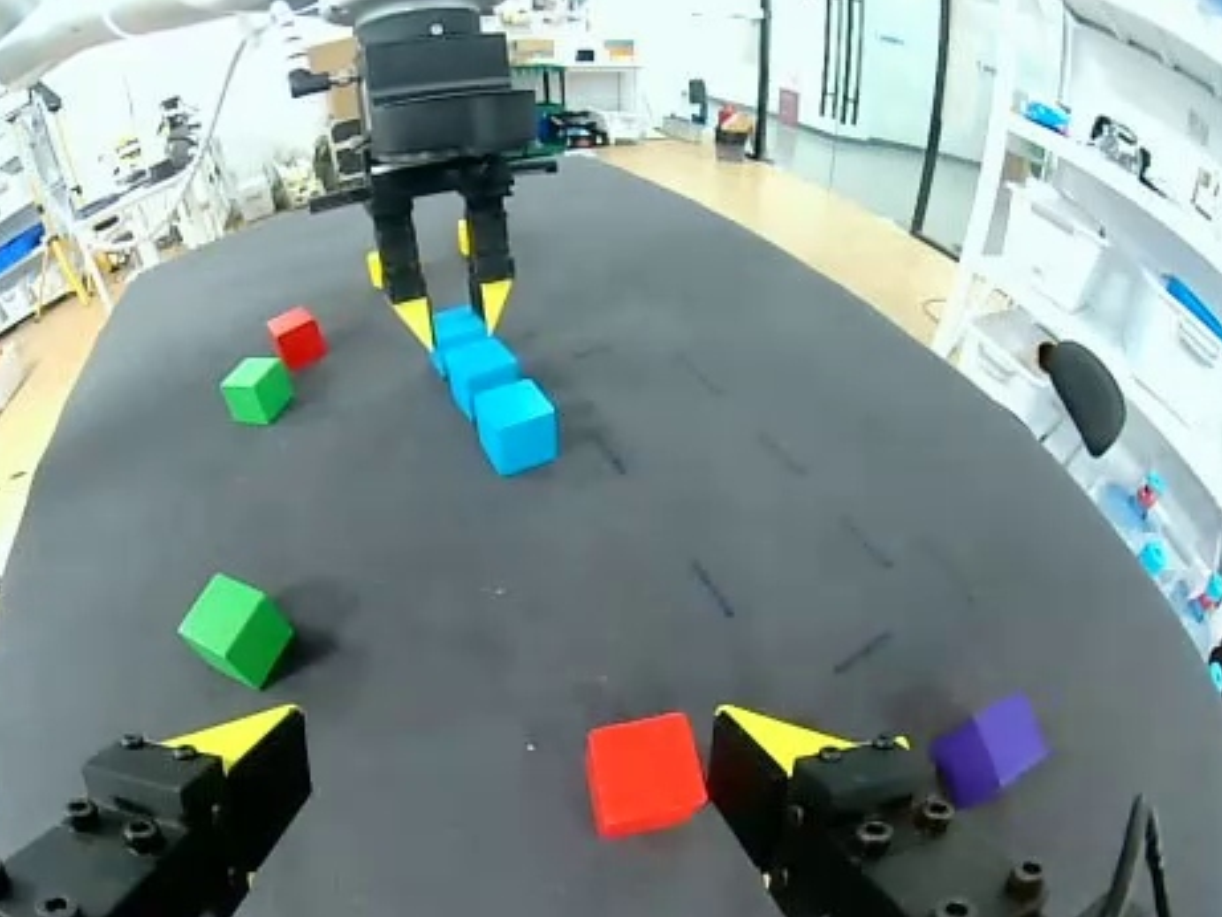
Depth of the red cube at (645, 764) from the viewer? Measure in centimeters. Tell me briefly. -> Approximately 14.7 cm.
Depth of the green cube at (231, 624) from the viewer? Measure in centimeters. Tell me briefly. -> Approximately 18.6 cm.
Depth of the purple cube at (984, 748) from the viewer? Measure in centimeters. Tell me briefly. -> Approximately 13.3 cm.
